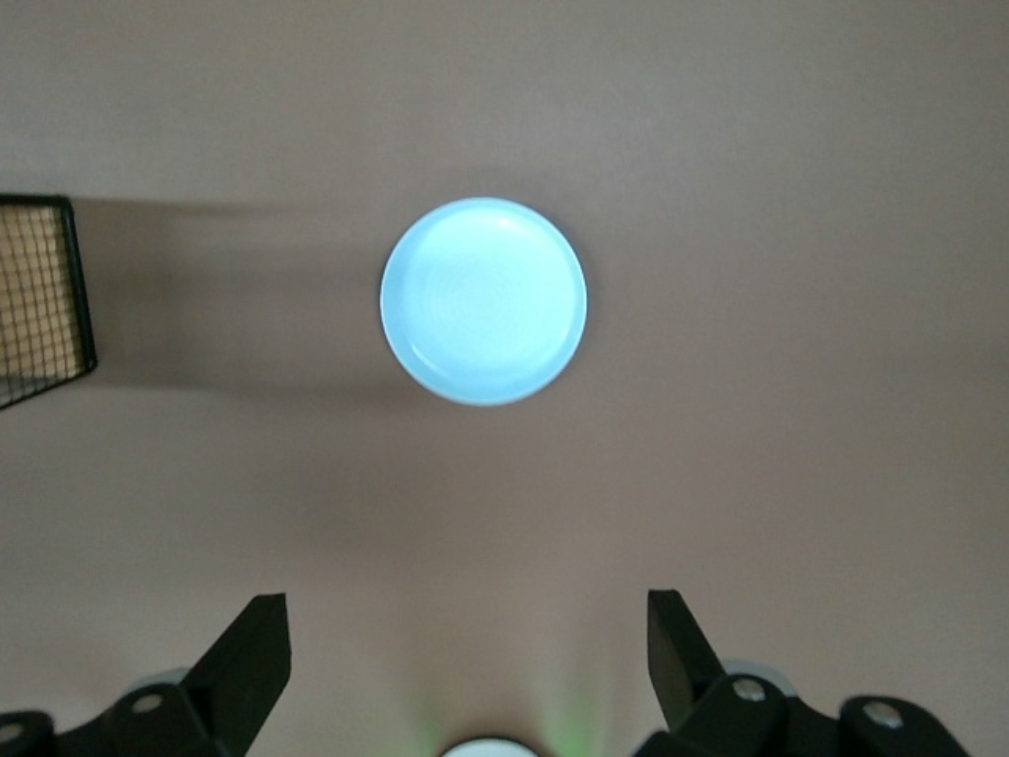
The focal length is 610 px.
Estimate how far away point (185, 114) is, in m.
0.509
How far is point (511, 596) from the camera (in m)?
0.650
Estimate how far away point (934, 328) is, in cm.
57.2
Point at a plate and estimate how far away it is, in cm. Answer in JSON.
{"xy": [484, 300], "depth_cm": 55.6}
